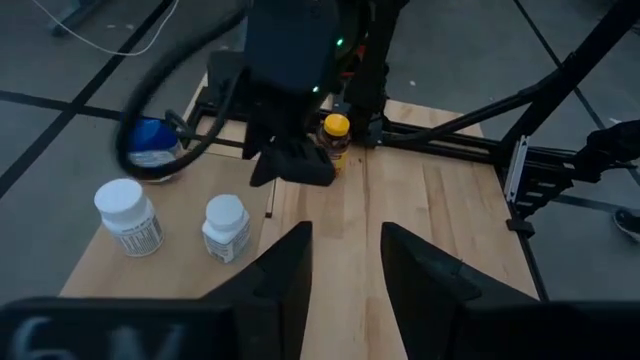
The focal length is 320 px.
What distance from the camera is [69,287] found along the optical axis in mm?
350

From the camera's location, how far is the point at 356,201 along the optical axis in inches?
26.51

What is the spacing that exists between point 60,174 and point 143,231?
1.581 meters

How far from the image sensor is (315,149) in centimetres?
29.8

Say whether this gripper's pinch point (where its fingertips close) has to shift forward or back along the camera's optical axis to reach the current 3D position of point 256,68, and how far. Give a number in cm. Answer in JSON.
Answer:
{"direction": "forward", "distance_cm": 10.9}

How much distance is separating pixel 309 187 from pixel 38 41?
8.161 ft

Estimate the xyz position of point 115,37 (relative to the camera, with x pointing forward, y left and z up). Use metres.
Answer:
(2.261, 1.459, 1.027)

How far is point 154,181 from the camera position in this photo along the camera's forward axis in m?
0.441

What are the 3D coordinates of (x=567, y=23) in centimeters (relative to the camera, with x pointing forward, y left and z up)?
(387.0, -296.4, 192.8)

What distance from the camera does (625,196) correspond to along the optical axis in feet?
6.779

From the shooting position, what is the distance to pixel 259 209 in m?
0.450

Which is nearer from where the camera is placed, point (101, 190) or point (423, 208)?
point (101, 190)

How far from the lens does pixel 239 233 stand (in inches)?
14.77

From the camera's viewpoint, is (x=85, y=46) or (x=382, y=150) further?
(x=85, y=46)

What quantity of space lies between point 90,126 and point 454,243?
6.298 feet

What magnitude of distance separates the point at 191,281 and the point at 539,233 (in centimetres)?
193.4

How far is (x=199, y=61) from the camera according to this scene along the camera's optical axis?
2257mm

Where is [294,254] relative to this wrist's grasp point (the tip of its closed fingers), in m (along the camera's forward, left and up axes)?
(-0.031, 0.017, 0.002)

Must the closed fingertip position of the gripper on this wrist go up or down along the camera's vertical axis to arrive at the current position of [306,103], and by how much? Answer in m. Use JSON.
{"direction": "up", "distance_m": 0.091}

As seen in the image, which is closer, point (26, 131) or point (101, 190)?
point (101, 190)

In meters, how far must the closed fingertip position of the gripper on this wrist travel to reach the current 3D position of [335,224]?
0.524

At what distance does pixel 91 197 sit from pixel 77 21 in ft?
5.243

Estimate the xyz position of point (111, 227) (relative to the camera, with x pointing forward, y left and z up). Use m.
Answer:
(0.331, 0.217, -0.046)

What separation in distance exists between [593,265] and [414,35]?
2341 millimetres

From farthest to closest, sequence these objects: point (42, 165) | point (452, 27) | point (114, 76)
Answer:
point (452, 27) > point (114, 76) > point (42, 165)

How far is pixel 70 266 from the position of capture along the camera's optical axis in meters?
1.274

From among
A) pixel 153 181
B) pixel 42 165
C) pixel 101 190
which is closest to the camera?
pixel 101 190
